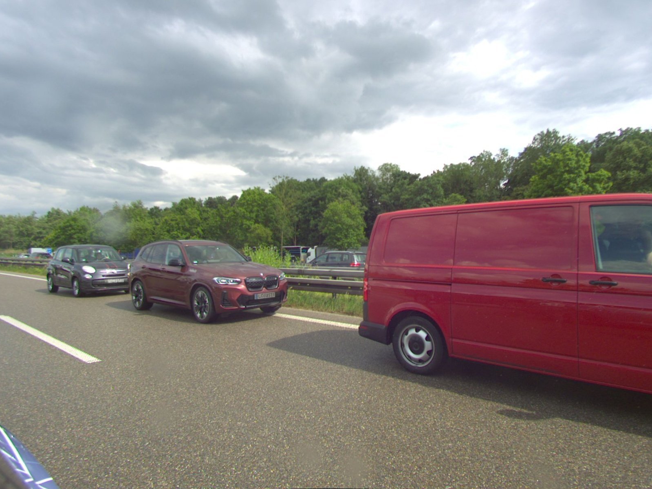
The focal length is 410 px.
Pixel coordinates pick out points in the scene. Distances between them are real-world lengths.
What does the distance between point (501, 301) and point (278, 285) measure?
5.16 m

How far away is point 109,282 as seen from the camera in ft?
42.4

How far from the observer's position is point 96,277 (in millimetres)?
12713

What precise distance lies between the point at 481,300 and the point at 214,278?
5.30m

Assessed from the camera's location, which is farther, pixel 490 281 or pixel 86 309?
pixel 86 309

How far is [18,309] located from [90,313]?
2.41 m

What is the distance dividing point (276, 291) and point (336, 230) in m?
41.8

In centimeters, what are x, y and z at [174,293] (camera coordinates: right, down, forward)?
(-321, 101, 865)

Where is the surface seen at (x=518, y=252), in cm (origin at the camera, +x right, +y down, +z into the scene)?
(187, 7, 391)

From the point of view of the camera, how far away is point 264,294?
327 inches

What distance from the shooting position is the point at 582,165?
3084cm

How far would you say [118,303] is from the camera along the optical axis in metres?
11.6

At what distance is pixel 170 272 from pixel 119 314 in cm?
192

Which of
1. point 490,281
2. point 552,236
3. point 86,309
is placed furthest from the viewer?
point 86,309

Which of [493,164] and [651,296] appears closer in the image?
[651,296]

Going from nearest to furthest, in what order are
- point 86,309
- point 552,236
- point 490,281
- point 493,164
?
point 552,236, point 490,281, point 86,309, point 493,164

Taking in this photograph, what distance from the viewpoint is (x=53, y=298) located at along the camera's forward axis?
13.0 meters

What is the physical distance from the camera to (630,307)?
3.24m

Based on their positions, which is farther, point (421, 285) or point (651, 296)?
point (421, 285)

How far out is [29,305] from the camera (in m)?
11.4

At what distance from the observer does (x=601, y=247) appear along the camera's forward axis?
3362 mm

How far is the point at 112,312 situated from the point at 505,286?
924cm

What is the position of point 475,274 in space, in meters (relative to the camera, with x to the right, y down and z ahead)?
(1.52, 0.29, 4.12)
